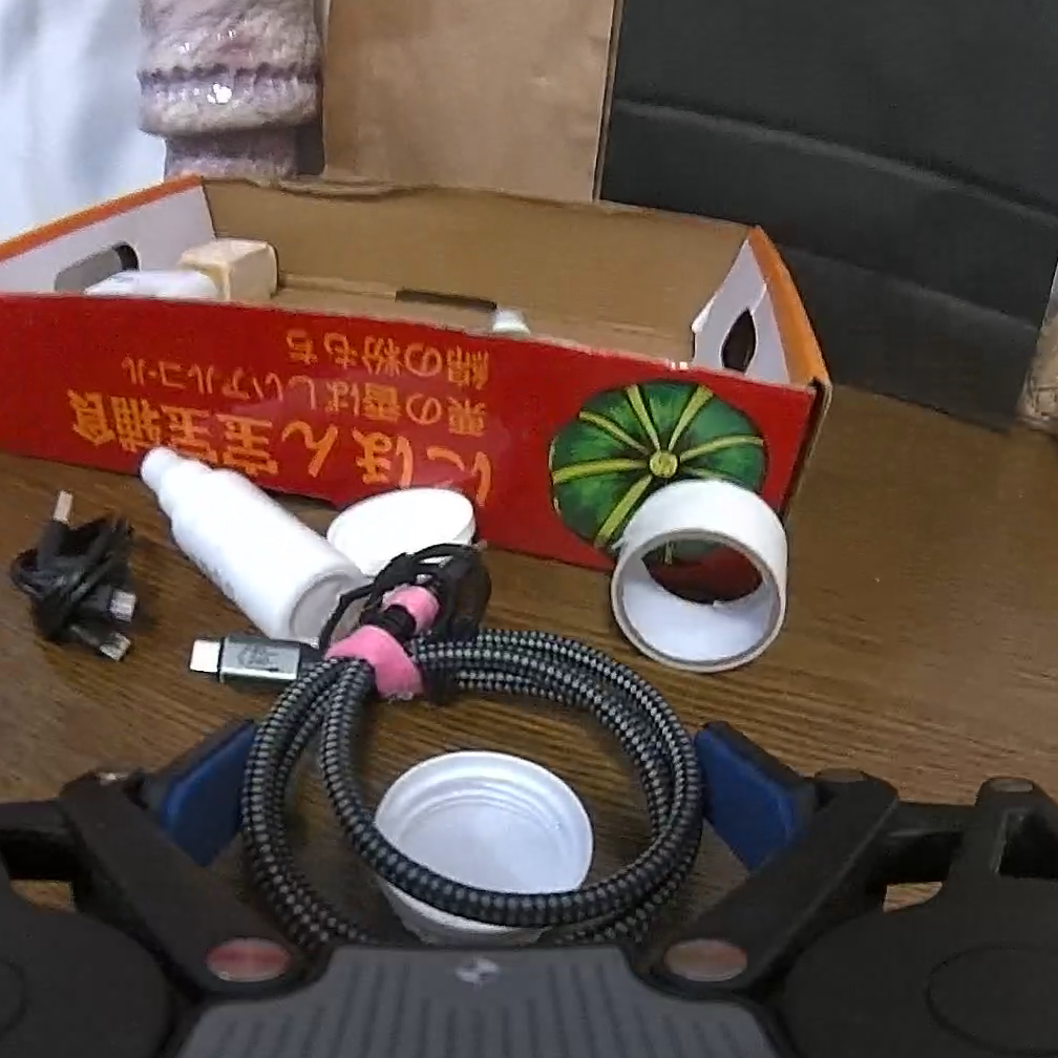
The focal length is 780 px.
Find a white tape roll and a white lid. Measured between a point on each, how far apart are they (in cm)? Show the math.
White tape roll: pixel (685, 634), depth ≈ 20.3 cm
White lid: pixel (394, 525), depth ≈ 21.4 cm
Offset across the image ≈ 8.4 cm
Depth offset = 21.4 - 20.3 = 1.1 cm
Distance = √(offset across the image² + depth offset²) = √(8.4² + 1.1²) = 8.5 cm
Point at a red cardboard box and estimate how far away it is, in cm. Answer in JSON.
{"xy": [364, 355], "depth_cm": 20.8}
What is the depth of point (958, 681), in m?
0.201
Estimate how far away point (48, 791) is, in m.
0.152
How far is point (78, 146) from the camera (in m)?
0.617
